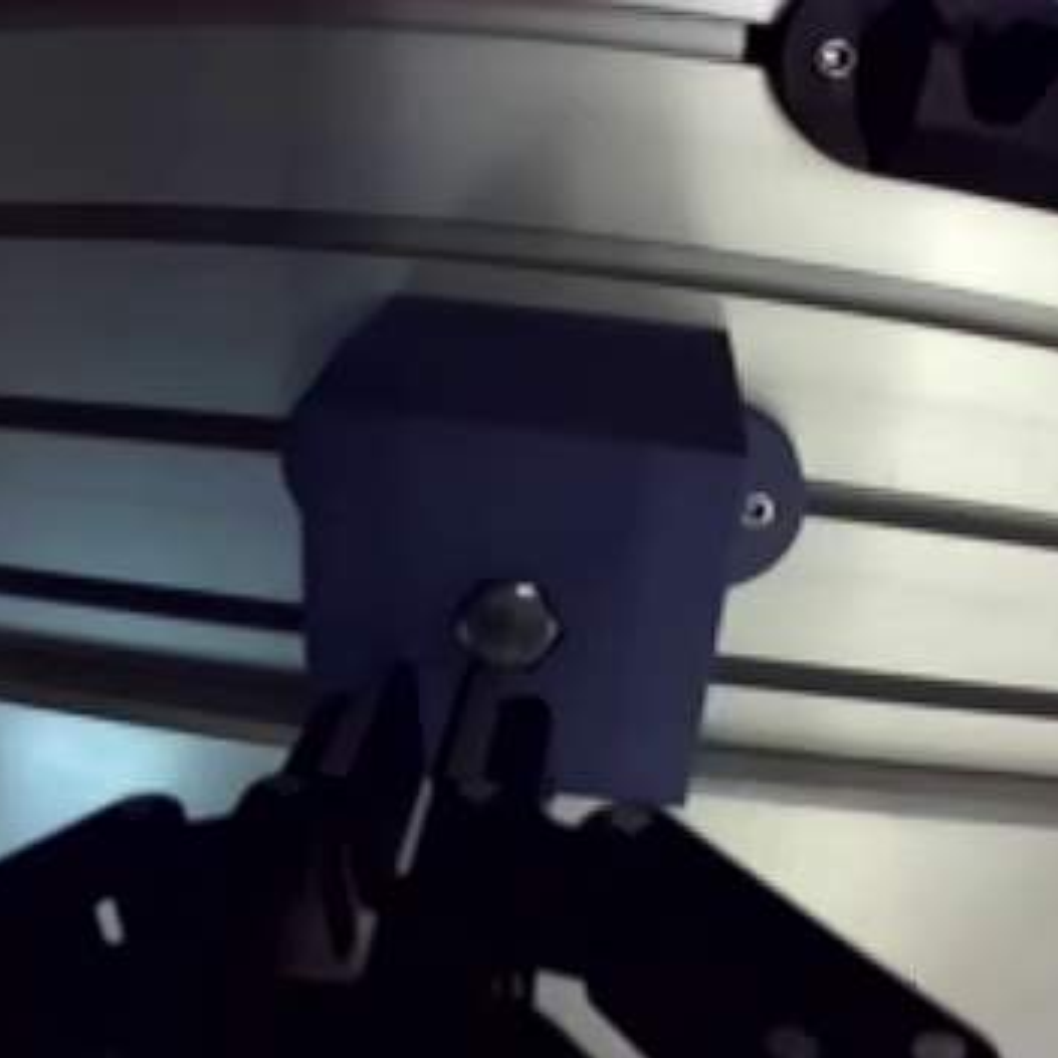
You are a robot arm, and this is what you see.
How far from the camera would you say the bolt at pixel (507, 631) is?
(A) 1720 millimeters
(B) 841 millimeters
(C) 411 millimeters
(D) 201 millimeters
(D)
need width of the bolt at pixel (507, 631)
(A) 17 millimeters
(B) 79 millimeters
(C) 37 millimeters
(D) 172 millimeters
(A)
